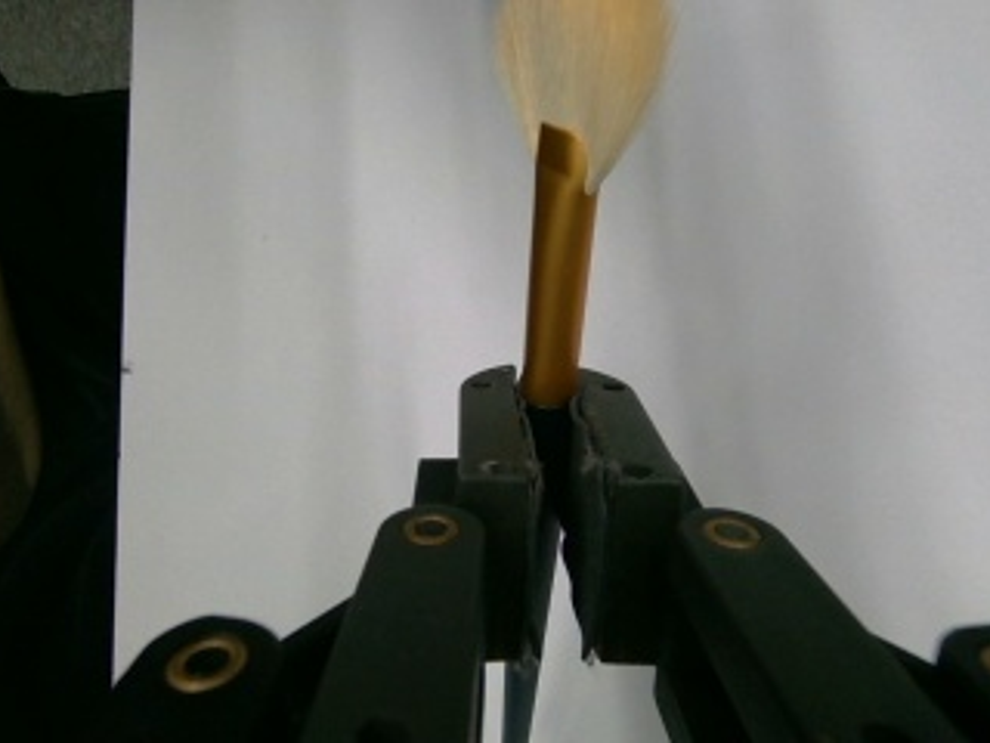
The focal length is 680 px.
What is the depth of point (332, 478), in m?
0.20
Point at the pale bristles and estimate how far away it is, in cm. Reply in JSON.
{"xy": [583, 60], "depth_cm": 8.1}
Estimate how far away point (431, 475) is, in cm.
9.2
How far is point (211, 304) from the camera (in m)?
0.21
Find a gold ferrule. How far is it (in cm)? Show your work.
Pixel: (558, 270)
Edge pixels: (552, 408), (569, 136)
Size in pixels = √((569 - 552)² + (408 - 136)²) = 273 px
Physical size ≈ 3.9 cm
Depth = focal length · physical size / size in pixels = 680 · 3.9 / 273 = 9.7 cm
